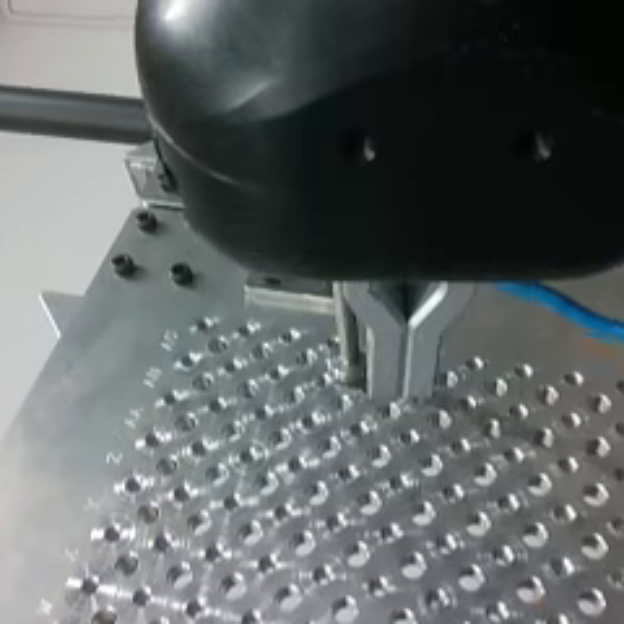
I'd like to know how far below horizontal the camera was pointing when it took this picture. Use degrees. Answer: 48 deg
